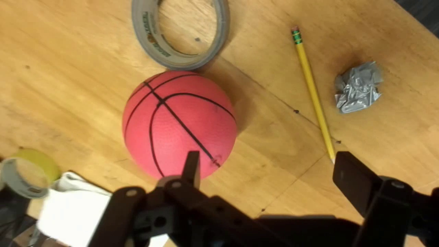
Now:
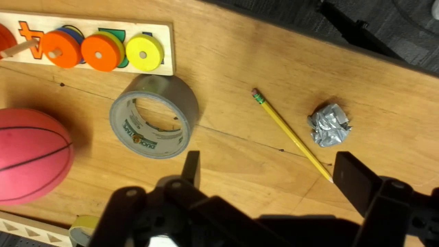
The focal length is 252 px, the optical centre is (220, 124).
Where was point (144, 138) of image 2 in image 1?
[158, 44]
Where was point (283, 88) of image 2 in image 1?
[324, 34]
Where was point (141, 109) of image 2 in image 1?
[162, 16]
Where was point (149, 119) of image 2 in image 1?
[166, 32]
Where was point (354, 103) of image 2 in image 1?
[386, 71]
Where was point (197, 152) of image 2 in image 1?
on the gripper
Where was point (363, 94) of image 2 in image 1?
[398, 62]
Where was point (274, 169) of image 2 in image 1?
[279, 134]
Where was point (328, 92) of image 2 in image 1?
[366, 51]
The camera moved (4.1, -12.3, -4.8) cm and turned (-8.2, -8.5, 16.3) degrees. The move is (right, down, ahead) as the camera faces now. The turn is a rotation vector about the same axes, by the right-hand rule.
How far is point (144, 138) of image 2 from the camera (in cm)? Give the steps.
In image 1: (158, 44)
Lens distortion: small
Corrected for the turn = (158, 44) rotated by (8.2, 8.5, -16.3) degrees = (169, 22)
Shift in y = 22 - 138 = -116 px
Pixels from centre = 22 - 124 = -102 px
Depth = (focal length · move down - pixels from centre · move ahead) / shift = (252 · (-12.3) - (-102) · (-4.8)) / (-116) = (-3099.6 - 489.6) / (-116) = -3589.2 / (-116) = 30.9 cm
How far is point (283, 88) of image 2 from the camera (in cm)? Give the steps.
In image 1: (324, 34)
Lens distortion: small
Corrected for the turn = (324, 34) rotated by (8.2, 8.5, -16.3) degrees = (340, -53)
Shift in y = -53 - 88 = -141 px
Pixels from centre = -53 - 124 = -177 px
Depth = (focal length · move down - pixels from centre · move ahead) / shift = (252 · (-12.3) - (-177) · (-4.8)) / (-141) = (-3099.6 - 849.6) / (-141) = -3949.2 / (-141) = 28.0 cm
